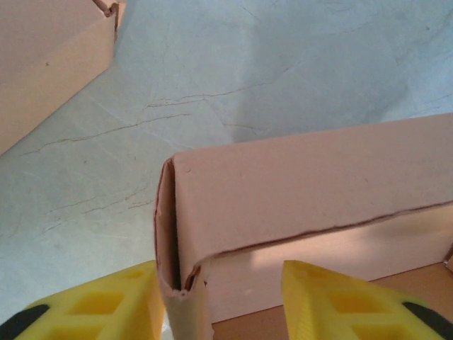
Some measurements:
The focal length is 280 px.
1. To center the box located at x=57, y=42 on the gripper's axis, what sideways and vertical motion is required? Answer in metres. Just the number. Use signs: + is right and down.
(-0.048, -0.071)
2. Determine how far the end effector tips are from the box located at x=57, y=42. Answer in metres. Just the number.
0.088
